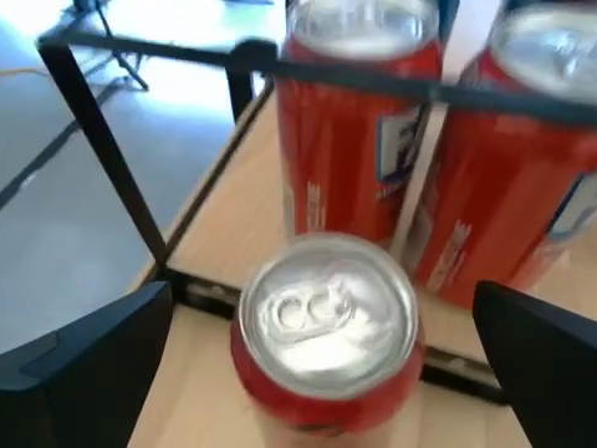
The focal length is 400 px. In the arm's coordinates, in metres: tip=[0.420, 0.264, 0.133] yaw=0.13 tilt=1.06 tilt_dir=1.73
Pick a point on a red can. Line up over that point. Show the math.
Red can: at (327, 326)
Going straight down, the gripper lands at: (315, 325)
Offset right in the picture: about 0.003 m
Offset up in the picture: about 0.000 m
Picture right, in the arm's axes = (cos(yaw), sin(yaw)) = (cos(0.13), sin(0.13)) = (0.992, 0.130)
Picture up, in the arm's axes = (-sin(yaw), cos(yaw)) = (-0.130, 0.992)
Move = offset right * picture right + offset up * picture up = 0.003 * (0.992, 0.130) + 0.000 * (-0.130, 0.992) = (0.003, 0.000) m
New position = tip + move = (0.420, 0.264) + (0.003, 0.000) = (0.423, 0.264) m
Distance to move = sqrt(0.003^2 + 0.000^2) = 0.003 m
Lined up before the move (within 0.02 m)? 0.003 < 0.02, so yes
